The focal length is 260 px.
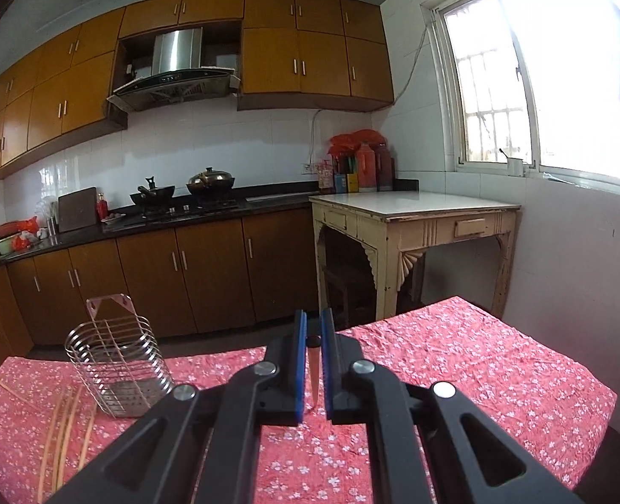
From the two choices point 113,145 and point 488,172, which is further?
point 113,145

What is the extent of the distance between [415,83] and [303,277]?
1.47 meters

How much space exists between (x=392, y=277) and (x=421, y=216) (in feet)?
0.66

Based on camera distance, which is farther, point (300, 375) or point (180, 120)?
point (180, 120)

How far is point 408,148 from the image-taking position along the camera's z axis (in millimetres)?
1615

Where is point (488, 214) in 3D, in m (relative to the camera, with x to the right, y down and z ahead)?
(0.672, -0.142, 0.812)

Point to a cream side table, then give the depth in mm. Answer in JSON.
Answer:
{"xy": [416, 227], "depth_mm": 728}

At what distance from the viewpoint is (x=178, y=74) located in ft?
3.58

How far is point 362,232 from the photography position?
2.769 ft

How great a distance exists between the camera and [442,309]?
0.52 metres

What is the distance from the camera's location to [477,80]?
42.31 inches

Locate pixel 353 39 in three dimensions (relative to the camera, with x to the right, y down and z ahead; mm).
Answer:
(304, -1524, 1392)

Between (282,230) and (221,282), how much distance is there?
445 mm

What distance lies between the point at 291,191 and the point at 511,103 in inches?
63.50

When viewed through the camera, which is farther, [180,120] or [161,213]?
[180,120]

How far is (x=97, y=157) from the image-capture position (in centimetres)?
136.6

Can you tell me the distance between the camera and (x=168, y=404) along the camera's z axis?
5.9 cm

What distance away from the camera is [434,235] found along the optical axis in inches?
29.96
